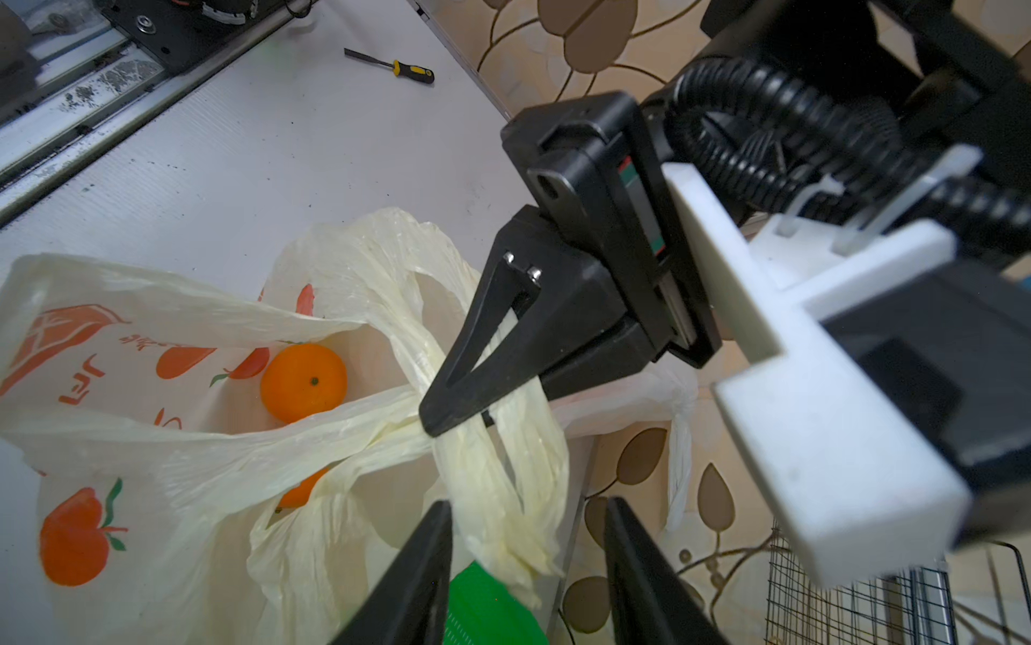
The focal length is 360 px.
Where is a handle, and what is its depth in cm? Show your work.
Position in the image: (413, 72)
Edges: (394, 67), (434, 78)
Size in pixels = √((434 − 394)² + (78 − 67)²) = 41 px
Actual size ≈ 6.0 cm
Depth = focal length × actual size ÷ size in pixels = 360 × 6.0 ÷ 41 = 52.7 cm
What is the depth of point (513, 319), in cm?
14.1
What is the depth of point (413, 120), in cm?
54.0
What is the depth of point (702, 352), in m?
0.147
